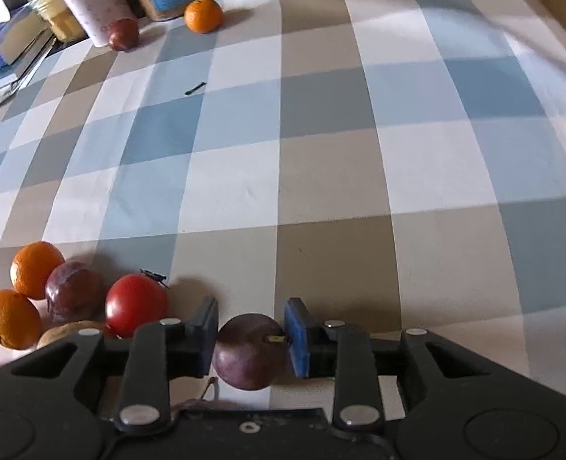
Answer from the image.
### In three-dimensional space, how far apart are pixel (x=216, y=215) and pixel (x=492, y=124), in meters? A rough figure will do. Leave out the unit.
0.19

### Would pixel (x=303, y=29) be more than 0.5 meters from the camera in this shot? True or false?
False.

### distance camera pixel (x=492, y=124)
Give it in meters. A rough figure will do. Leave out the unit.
0.21

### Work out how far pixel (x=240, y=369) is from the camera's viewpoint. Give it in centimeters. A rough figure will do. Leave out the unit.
13

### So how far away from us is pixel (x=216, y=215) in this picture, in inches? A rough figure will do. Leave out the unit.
9

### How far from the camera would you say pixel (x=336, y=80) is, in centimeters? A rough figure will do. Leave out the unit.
26

